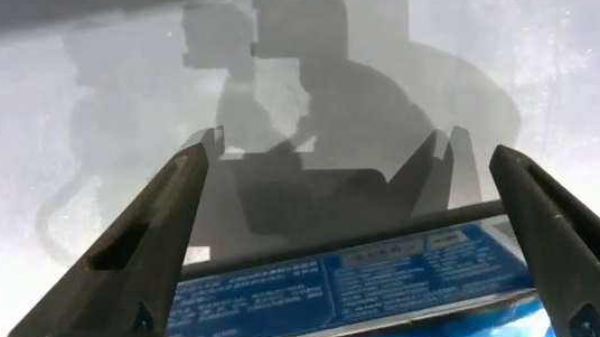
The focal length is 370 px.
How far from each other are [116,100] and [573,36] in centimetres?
18.4

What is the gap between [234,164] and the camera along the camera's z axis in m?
0.153

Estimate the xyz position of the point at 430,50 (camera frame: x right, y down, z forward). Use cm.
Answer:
(5.3, -4.7, 14.5)

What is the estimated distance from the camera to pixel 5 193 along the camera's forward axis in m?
0.151

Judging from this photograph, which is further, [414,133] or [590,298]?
[414,133]

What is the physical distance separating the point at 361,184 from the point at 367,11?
0.229 ft

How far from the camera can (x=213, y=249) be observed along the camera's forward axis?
0.512 ft

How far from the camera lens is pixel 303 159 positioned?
0.153 m

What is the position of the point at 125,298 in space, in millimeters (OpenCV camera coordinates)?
(-35, 26, 76)

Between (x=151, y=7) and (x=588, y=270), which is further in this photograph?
(x=151, y=7)

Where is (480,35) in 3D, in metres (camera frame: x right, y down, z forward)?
(0.073, -0.054, 0.145)

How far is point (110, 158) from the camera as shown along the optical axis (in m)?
0.149

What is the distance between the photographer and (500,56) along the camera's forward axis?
0.474 ft

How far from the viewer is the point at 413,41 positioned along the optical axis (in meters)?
0.145

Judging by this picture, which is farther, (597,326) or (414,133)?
(414,133)

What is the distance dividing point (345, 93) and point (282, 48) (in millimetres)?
31

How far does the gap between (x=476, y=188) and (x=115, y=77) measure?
0.505 feet

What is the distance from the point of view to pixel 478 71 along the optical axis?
5.71 inches

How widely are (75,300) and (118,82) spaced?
0.329 feet

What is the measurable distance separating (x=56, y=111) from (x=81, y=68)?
0.019 meters

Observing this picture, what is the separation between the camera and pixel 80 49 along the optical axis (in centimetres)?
15.0
